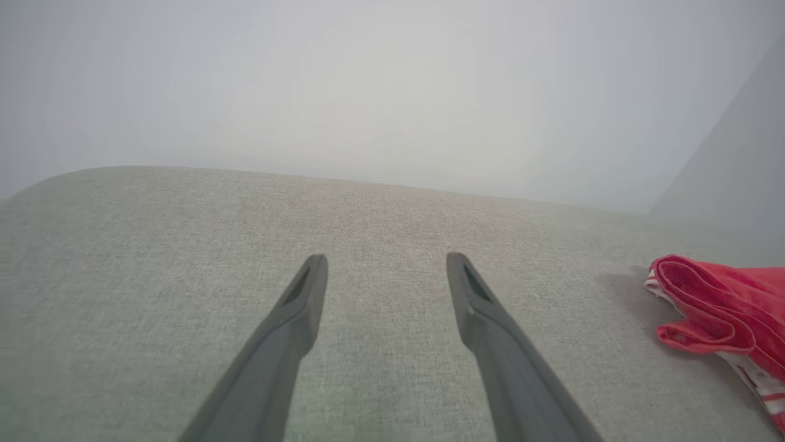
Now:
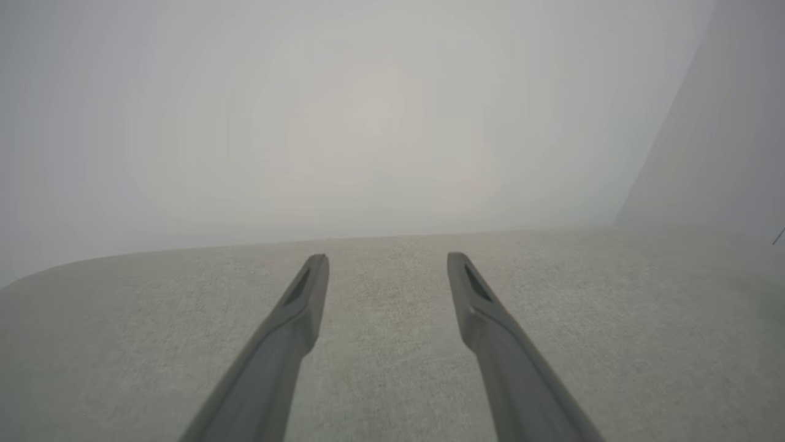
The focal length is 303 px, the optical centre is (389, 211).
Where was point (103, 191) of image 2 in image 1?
[145, 104]
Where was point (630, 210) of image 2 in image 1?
[663, 205]
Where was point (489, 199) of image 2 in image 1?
[524, 170]
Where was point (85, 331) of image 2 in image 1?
[130, 225]
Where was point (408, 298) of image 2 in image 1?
[446, 242]
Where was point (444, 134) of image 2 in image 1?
[492, 93]
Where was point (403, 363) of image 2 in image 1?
[441, 297]
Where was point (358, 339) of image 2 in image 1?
[397, 269]
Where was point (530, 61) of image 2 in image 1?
[597, 27]
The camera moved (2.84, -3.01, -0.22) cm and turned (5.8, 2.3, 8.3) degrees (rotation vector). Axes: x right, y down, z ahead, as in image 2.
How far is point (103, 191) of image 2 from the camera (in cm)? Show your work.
Match in image 1: (145, 104)
Lens distortion: too large to triangulate
Depth by eye ≈ 42.3 cm
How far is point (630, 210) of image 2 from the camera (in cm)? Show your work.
Match in image 1: (663, 205)
Lens distortion: too large to triangulate
Depth by eye ≈ 70.0 cm
